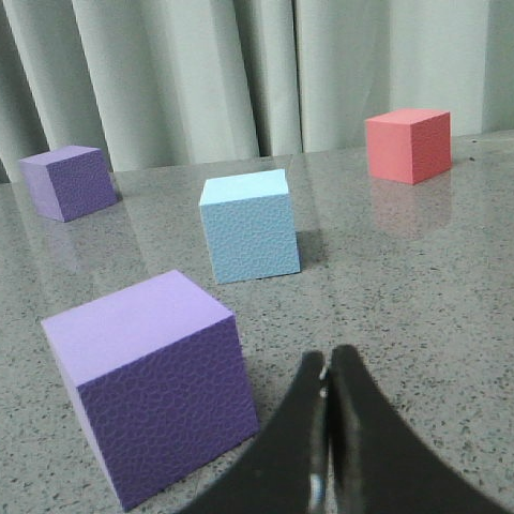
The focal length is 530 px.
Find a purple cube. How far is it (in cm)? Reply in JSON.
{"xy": [149, 356], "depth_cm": 19.1}
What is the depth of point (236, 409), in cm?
22.1
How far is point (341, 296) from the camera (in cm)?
33.6
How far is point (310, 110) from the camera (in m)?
0.67
